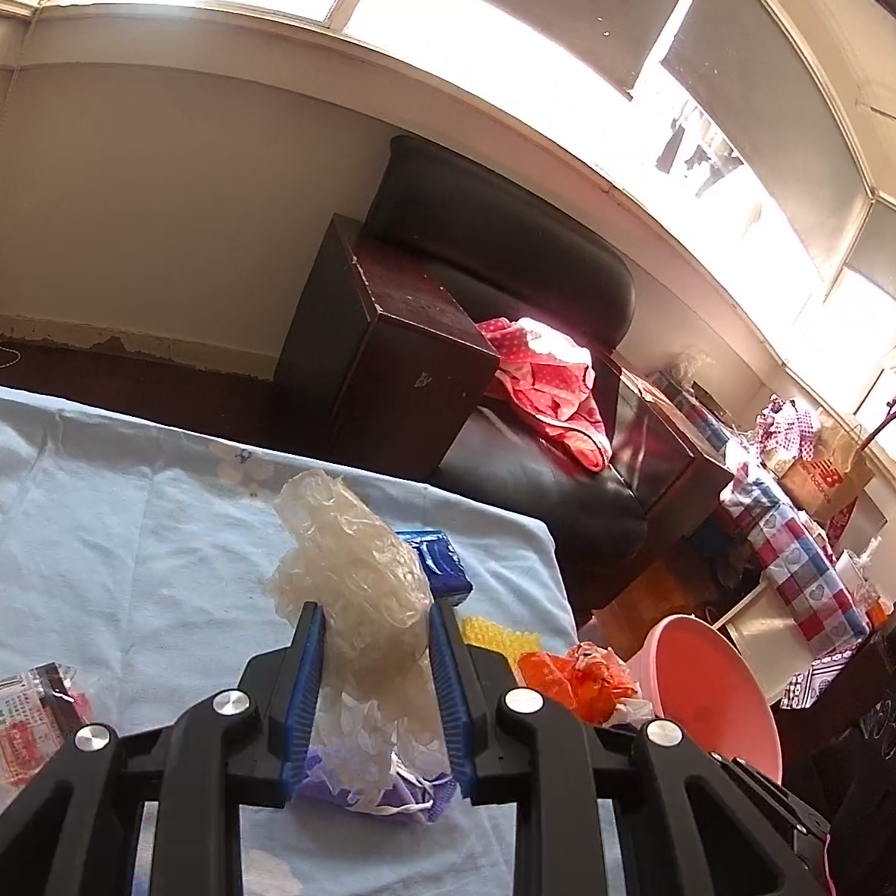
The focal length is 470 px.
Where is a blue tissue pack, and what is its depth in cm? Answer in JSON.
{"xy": [430, 543], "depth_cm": 32.5}
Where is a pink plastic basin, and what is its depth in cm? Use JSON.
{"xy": [696, 684], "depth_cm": 39.7}
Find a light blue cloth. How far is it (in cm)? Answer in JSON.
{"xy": [48, 529], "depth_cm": 23.4}
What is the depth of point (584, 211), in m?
1.061
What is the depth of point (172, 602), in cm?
24.3
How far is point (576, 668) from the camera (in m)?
0.174
